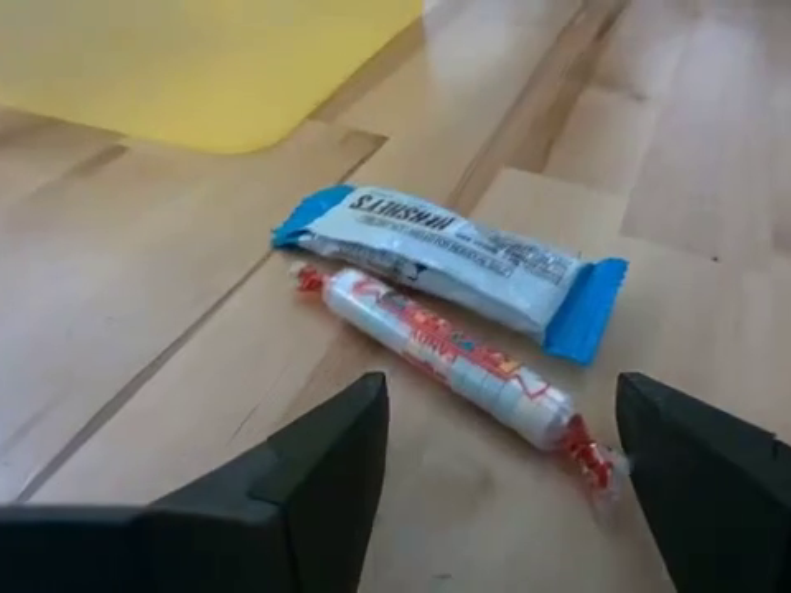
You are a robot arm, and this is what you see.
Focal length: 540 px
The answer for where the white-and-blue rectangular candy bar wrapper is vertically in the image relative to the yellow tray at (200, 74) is down.
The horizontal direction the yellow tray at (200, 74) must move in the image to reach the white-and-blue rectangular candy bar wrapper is right.
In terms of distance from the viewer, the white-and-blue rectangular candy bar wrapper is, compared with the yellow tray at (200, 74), closer.
